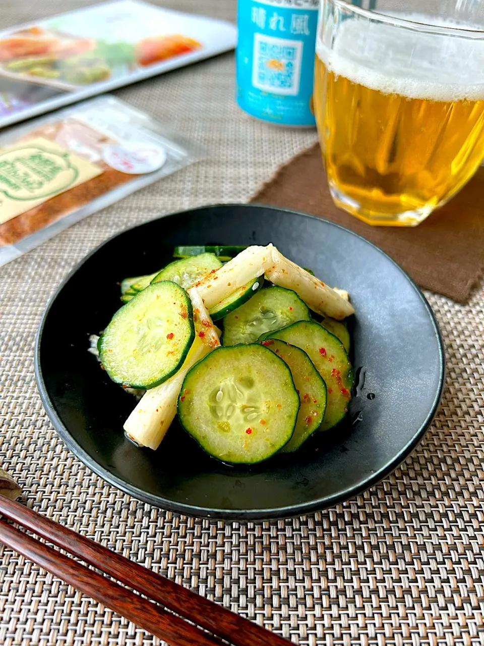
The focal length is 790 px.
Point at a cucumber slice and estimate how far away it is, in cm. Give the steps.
Pixel: (240, 404)
Endpoints: (183, 382), (294, 424)
Span in the image = sqrt((294 - 183)**2 + (424 - 382)**2) = 119 px
Actual span ~ 4.1 cm
Distance from the camera = focal length * actual span / span in the image = 790 * 4.1 / 119 = 27.2 cm
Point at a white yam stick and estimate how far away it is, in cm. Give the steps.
Pixel: (169, 391)
Endpoints: (138, 444), (207, 312)
Span in the image = sqrt((207 - 138)**2 + (444 - 312)**2) = 149 px
Actual span ~ 5.3 cm
Distance from the camera = focal length * actual span / span in the image = 790 * 5.3 / 149 = 28.1 cm
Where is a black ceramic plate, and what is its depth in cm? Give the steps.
Pixel: (184, 464)
Endpoints: (36, 370), (442, 370)
Span in the image = 442 - 36 = 406 px
Actual span ~ 15.3 cm
Distance from the camera = focal length * actual span / span in the image = 790 * 15.3 / 406 = 29.8 cm
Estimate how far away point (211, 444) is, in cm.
27.3
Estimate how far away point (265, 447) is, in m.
0.27
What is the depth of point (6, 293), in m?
0.39
